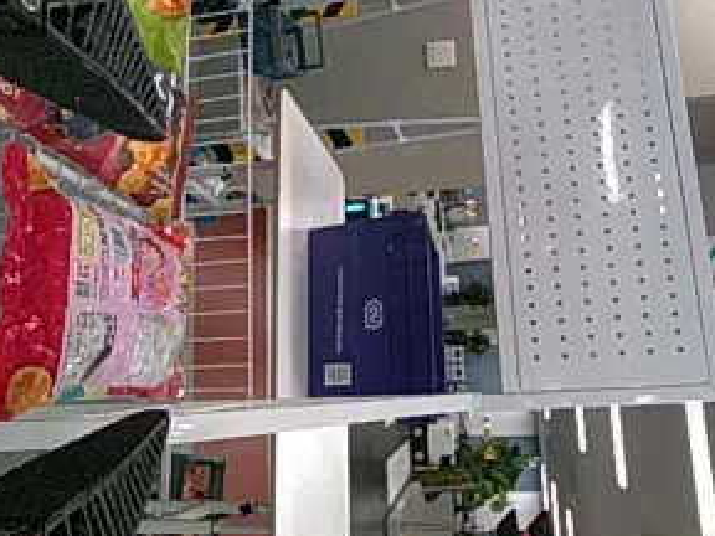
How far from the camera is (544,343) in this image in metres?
0.458

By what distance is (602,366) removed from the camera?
44.6cm

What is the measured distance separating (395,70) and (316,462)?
1747mm

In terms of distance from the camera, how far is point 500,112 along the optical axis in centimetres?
51.4

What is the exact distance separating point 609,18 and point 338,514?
1431mm

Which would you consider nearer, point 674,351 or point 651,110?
point 674,351

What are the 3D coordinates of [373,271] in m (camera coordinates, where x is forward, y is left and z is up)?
(1.400, -0.044, -0.010)

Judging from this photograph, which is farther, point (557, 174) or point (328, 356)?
point (328, 356)

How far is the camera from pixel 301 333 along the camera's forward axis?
4.547ft

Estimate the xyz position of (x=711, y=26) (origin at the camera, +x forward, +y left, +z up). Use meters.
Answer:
(2.082, -1.414, 0.968)

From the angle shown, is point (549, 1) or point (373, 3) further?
point (373, 3)

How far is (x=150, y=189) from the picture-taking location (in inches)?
20.11

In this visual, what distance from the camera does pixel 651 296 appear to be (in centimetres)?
45.1

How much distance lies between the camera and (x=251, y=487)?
2.002 m

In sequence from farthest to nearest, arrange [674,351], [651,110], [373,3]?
[373,3] → [651,110] → [674,351]

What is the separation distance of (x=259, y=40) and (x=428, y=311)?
123.2cm

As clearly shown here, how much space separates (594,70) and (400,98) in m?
1.970

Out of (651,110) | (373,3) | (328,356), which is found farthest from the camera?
(373,3)

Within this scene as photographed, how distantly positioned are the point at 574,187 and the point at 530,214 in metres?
0.048

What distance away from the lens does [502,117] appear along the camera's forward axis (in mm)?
512

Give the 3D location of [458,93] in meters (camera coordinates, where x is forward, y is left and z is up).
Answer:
(2.324, -0.439, 0.759)

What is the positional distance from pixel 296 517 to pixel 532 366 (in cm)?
97.4

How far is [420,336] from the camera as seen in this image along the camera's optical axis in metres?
1.321
